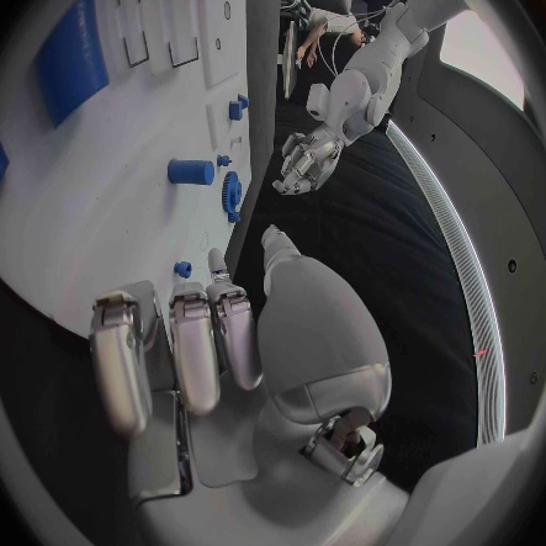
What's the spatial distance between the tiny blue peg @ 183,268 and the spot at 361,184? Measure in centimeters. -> 145.4 cm
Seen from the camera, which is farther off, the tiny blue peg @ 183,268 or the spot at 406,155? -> The spot at 406,155
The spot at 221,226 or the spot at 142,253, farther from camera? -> The spot at 221,226
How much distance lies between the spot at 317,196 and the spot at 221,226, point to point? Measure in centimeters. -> 91.7 cm
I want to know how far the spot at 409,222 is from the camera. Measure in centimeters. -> 107.0 cm
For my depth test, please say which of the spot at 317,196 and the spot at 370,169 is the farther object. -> The spot at 370,169
